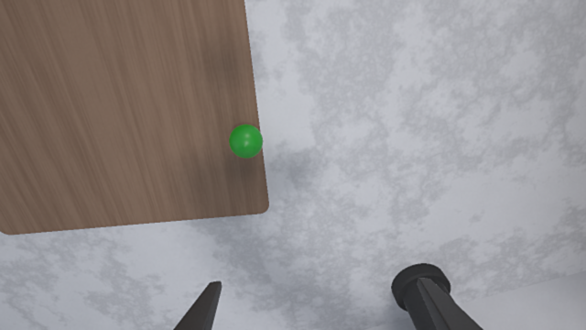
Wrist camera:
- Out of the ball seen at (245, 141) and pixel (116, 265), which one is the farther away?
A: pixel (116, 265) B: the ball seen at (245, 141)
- A
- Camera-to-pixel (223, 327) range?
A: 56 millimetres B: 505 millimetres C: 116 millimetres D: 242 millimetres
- B
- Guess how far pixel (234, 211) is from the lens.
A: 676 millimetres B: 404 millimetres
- B
